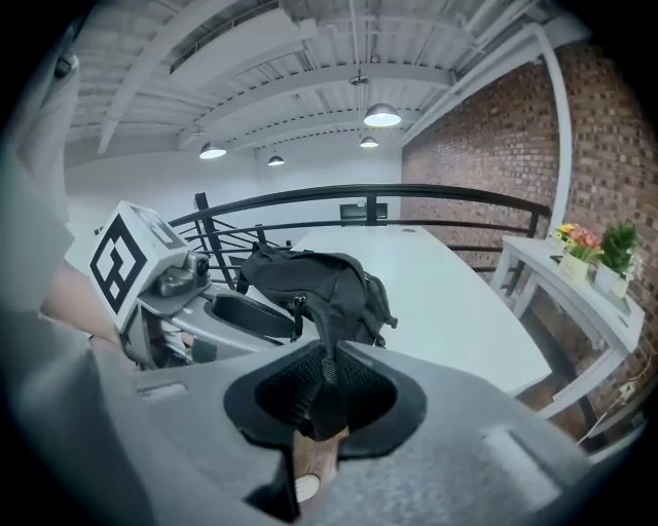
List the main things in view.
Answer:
Black bag, white tables, potted plants, railing, hanging lamps, gripper
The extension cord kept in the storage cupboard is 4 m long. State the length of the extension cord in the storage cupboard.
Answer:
4 m
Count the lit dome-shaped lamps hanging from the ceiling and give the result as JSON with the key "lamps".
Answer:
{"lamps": 4}
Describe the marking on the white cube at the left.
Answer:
It has a black square marker with a blocky white pattern inside.
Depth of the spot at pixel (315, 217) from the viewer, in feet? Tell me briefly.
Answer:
The distance between the lens and the spot at pixel (315, 217) is 19.7 ft.
